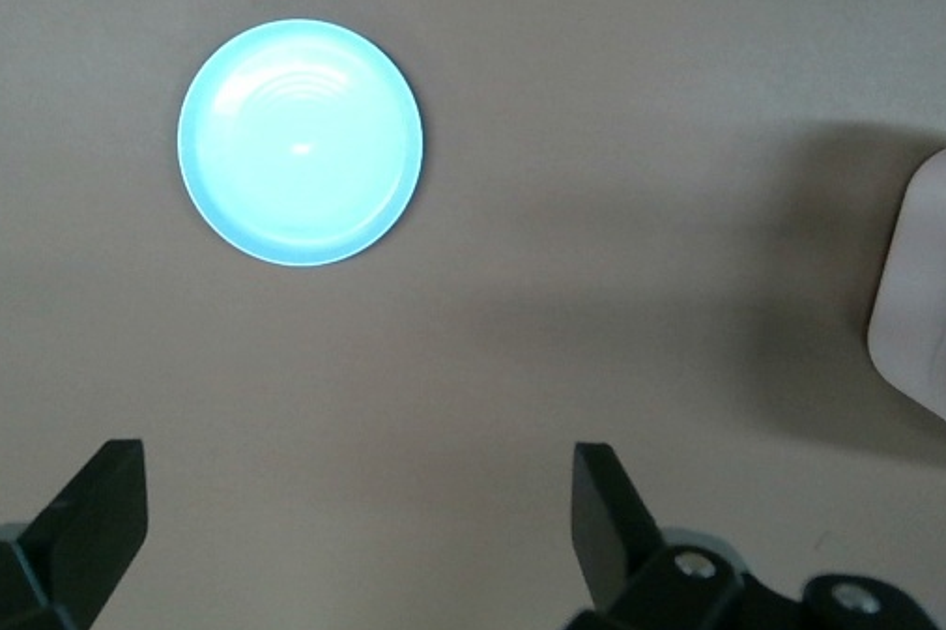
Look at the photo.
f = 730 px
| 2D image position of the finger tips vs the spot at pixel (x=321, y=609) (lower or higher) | Higher. |
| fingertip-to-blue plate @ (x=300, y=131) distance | 42 cm. |
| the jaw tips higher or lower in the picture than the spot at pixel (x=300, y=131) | Lower. |
